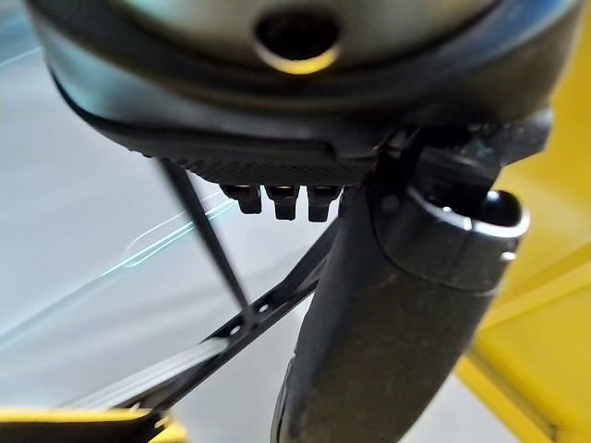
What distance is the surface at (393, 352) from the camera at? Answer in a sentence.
From the viewpoint of this photo, the surface at (393, 352) is 0.068 metres away.
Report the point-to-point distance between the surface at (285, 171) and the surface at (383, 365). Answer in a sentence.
A straight line from the surface at (285, 171) to the surface at (383, 365) would be 0.054 metres long.
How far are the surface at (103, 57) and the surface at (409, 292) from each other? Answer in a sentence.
A string stretched from the surface at (103, 57) to the surface at (409, 292) would measure 0.069 metres.
